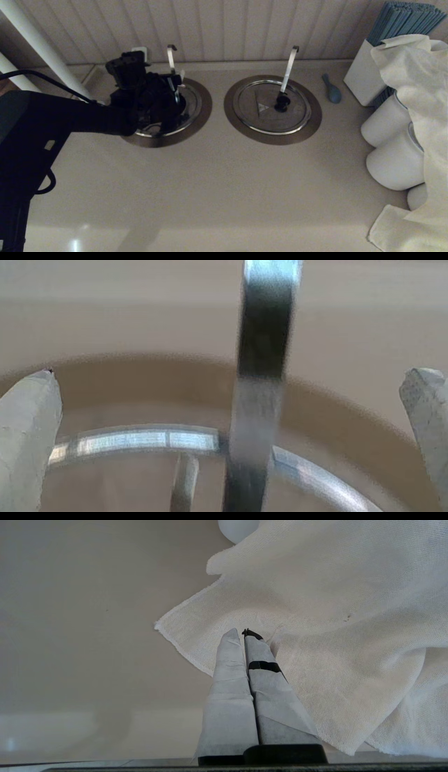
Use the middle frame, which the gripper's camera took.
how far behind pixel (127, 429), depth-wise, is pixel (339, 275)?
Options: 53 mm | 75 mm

75 mm

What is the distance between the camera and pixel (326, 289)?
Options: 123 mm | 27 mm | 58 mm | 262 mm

262 mm

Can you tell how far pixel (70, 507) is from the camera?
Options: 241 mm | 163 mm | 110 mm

163 mm

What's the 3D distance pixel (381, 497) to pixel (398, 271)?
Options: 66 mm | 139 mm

139 mm

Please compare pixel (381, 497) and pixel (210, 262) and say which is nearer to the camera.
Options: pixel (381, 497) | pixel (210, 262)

pixel (381, 497)

